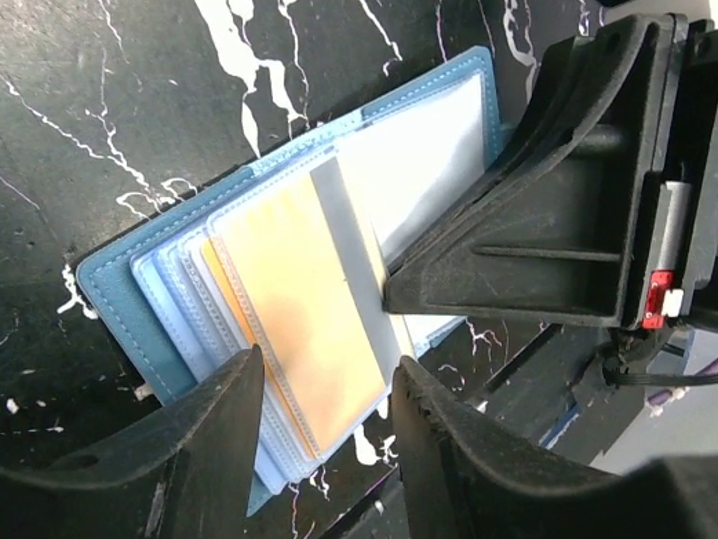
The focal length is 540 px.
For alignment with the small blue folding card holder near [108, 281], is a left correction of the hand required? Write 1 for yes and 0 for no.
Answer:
1
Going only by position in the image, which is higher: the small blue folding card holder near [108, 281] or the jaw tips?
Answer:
the small blue folding card holder near [108, 281]
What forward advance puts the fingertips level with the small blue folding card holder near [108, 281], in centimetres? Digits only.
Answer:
1.1
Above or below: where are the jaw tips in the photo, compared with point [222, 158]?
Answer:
below
